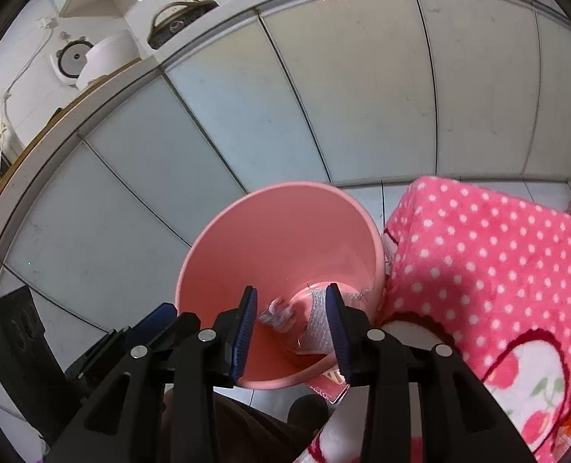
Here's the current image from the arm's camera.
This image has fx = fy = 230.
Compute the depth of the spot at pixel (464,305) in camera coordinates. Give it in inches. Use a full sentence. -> The spot at pixel (464,305) lies at roughly 5.0 inches from the camera.
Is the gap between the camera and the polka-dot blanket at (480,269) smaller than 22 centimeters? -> Yep.
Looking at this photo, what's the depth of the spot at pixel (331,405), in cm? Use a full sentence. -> Along the camera's viewing axis, the spot at pixel (331,405) is 47.1 centimeters out.
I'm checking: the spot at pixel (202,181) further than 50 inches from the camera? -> Nope.
